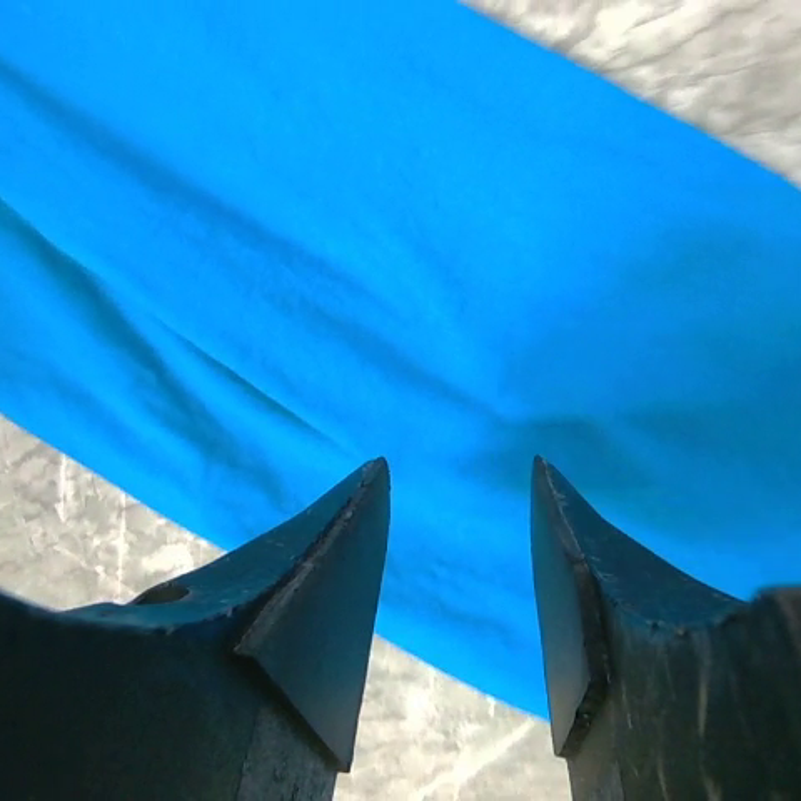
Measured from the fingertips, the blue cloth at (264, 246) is 10 centimetres away.
